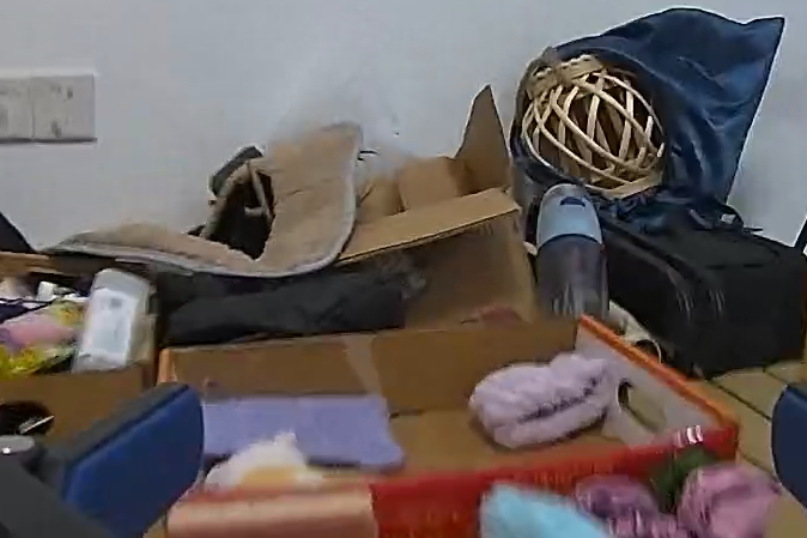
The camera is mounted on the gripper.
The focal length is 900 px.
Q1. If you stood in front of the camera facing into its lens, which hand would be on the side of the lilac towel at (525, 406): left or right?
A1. left

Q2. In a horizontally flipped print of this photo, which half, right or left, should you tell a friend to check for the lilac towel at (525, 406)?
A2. left

